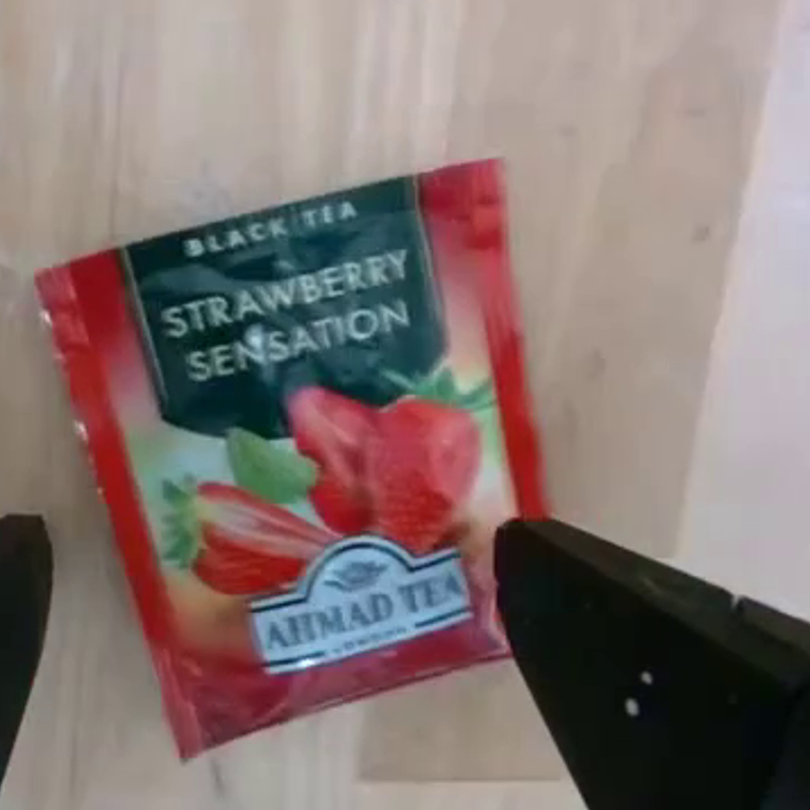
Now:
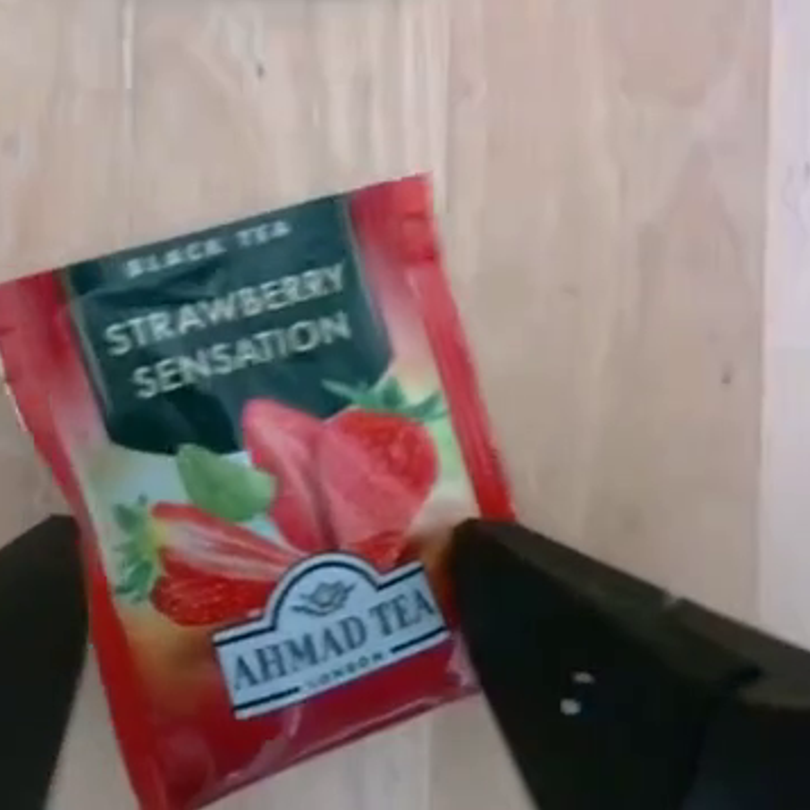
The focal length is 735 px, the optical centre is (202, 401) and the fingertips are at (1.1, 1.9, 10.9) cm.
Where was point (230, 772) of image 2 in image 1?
[255, 716]
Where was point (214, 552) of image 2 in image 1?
[254, 530]
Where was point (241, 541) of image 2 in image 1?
[280, 521]
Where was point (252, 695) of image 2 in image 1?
[282, 655]
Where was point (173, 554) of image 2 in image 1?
[215, 530]
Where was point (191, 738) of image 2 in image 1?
[222, 687]
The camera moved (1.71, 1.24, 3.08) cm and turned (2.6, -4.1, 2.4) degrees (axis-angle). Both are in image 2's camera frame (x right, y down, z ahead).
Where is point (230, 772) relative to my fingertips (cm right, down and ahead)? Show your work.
In image 1: (255, 716)
Lens distortion: small
With the camera's turn undone = (255, 716) rotated by (-2.6, 4.1, -2.4) degrees = (324, 755)
Parallax in x = 324 - 230 = 94 px
Pixels from centre = 324 - 202 = 122 px
Depth = (focal length * move right - pixels from centre * move ahead) / parallax = (735 * 1.71 - 122 * 3.08) / 94 = (1256.85 - 375.76) / 94 = 881.09 / 94 = 9.4 cm
Right of the camera = (x - centre x) * depth / focal length = (230 - 202) * 9.4 / 735 = 0.4 cm
Down from the camera = (y - centre y) * depth / focal length = (772 - 401) * 9.4 / 735 = 4.7 cm
Offset = (right, down, depth) - fingertips = (0.4, 4.7, 9.4) - (1.1, 1.9, 10.9) = (-0.7, 2.8, -1.5) cm
Between the fingers? no
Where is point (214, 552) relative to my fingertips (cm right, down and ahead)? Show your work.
In image 1: (254, 530)
Lens distortion: small
With the camera's turn undone = (254, 530) rotated by (-2.6, 4.1, -2.4) degrees = (314, 562)
Parallax in x = 314 - 214 = 100 px
Pixels from centre = 314 - 202 = 112 px
Depth = (focal length * move right - pixels from centre * move ahead) / parallax = (735 * 1.71 - 112 * 3.08) / 100 = (1256.85 - 344.96) / 100 = 911.89 / 100 = 9.1 cm
Right of the camera = (x - centre x) * depth / focal length = (214 - 202) * 9.1 / 735 = 0.1 cm
Down from the camera = (y - centre y) * depth / focal length = (552 - 401) * 9.1 / 735 = 1.9 cm
Offset = (right, down, depth) - fingertips = (0.1, 1.9, 9.1) - (1.1, 1.9, 10.9) = (-1.0, 0.0, -1.8) cm
Between the fingers? yes
